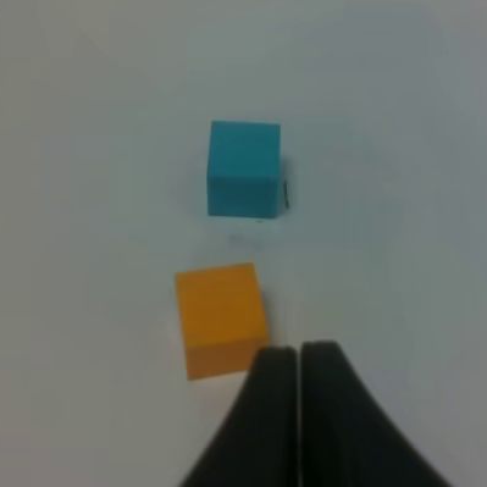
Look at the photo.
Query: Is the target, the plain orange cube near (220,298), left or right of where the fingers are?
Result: left
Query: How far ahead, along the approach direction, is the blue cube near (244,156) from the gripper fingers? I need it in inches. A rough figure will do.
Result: 12 in
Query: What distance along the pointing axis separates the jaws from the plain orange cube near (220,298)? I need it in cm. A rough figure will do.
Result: 22 cm
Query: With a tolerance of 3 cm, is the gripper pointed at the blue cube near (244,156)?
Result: no
